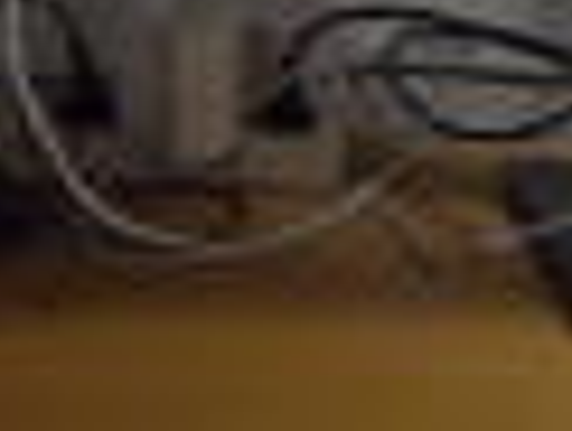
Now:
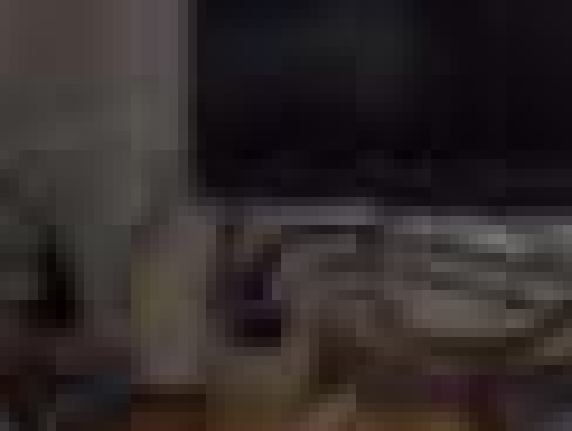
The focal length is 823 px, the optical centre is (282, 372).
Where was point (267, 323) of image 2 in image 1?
[299, 108]
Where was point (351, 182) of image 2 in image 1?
out of view
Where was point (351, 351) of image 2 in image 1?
[378, 150]
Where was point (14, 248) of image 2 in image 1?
[38, 65]
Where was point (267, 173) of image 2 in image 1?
out of view
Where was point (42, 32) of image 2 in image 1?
out of view
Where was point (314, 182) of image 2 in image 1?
out of view
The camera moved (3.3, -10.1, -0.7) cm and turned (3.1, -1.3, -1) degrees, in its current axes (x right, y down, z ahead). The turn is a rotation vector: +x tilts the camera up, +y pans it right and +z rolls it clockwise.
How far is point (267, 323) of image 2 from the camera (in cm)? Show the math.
Same point in image 1: (299, 108)
Lens distortion: too large to triangulate
Estimated depth ≈ 50.3 cm
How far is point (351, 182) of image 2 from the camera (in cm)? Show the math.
Same point in image 1: out of view, so can't triangulate
Estimated depth ≈ 29.3 cm
